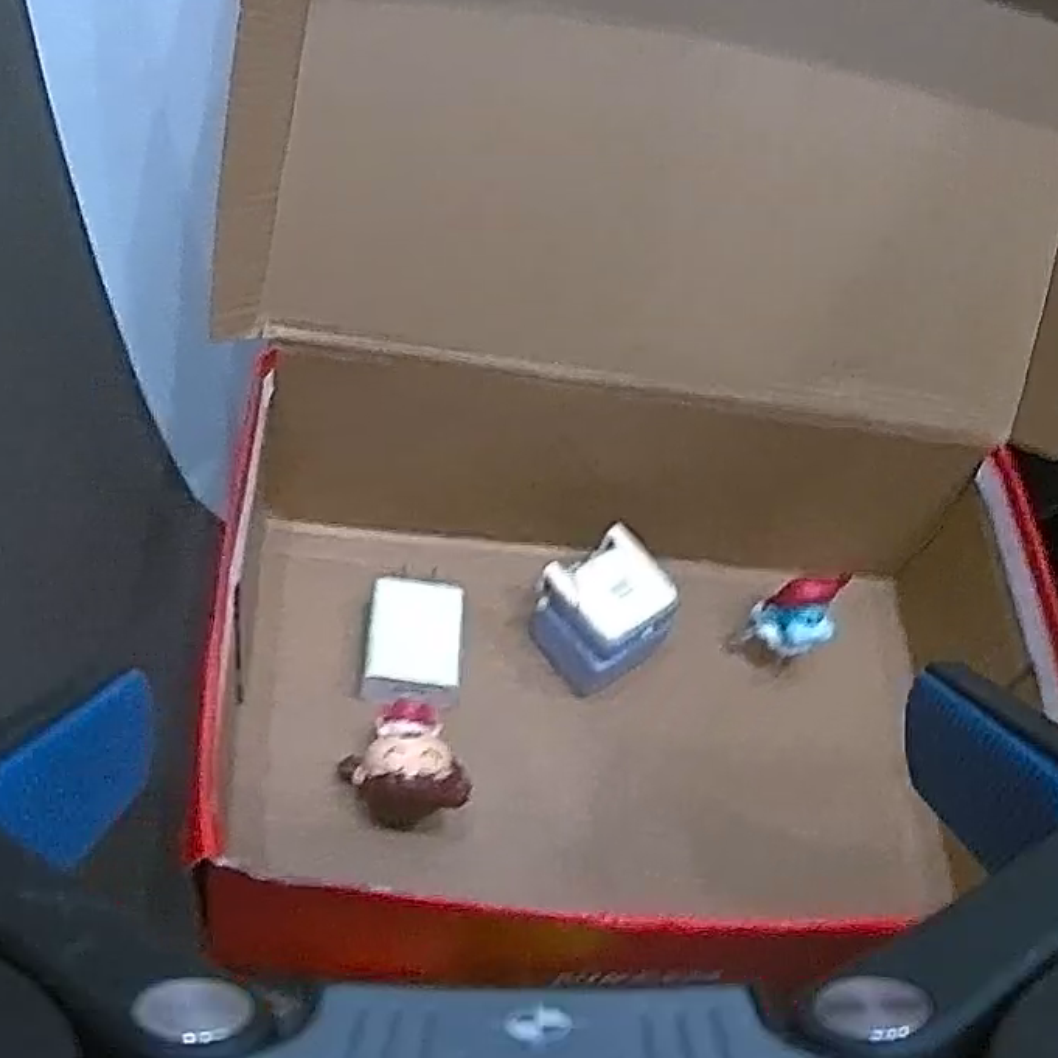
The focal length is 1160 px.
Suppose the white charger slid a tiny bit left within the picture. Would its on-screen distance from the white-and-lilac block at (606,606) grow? yes
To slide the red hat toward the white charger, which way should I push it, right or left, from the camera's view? left
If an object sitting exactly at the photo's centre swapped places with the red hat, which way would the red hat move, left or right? left
